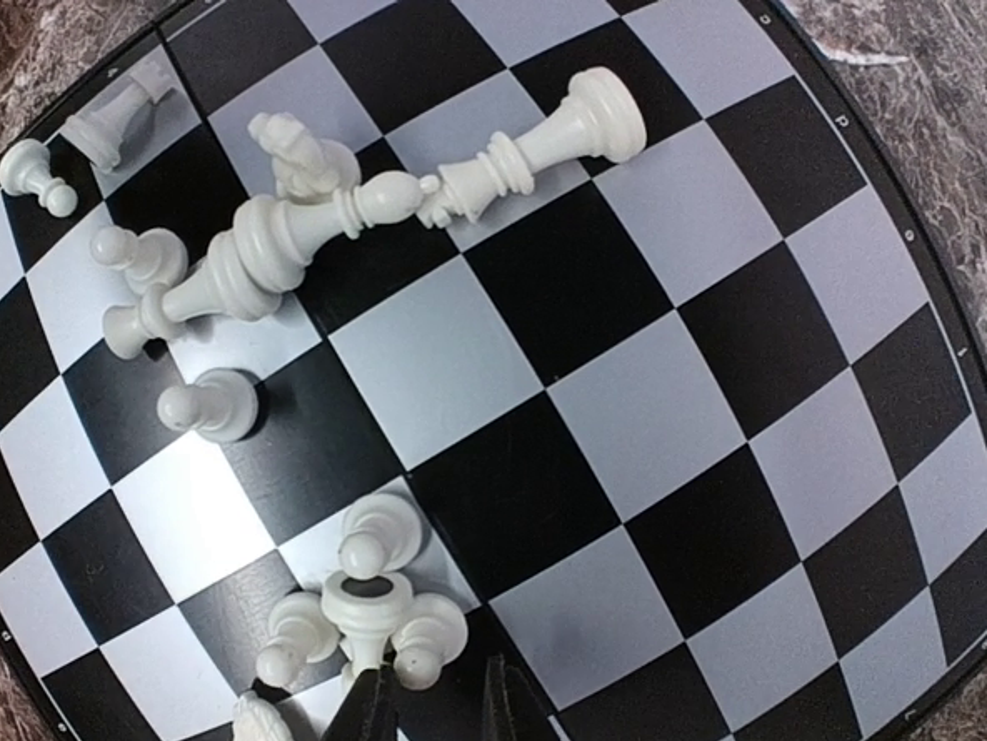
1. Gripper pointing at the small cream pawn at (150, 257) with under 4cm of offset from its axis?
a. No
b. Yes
a
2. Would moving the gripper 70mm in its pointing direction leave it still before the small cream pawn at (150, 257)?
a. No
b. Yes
a
